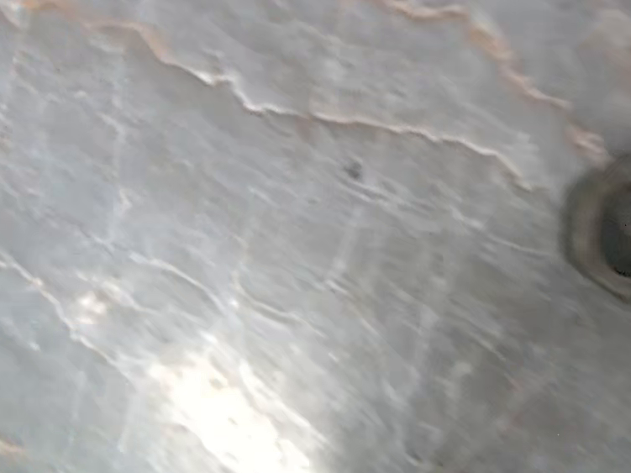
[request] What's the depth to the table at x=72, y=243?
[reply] The camera is 114mm from the table at x=72, y=243.
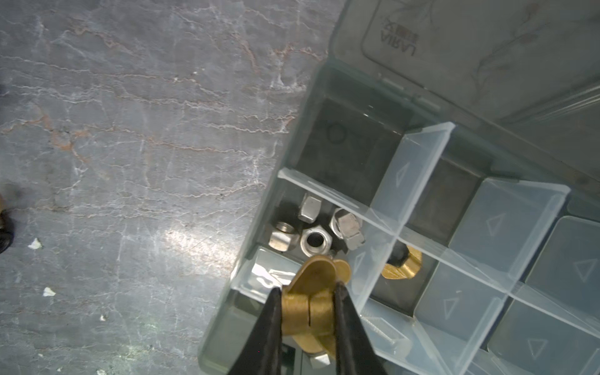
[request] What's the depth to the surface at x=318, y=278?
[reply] The camera is 89mm from the surface at x=318, y=278.
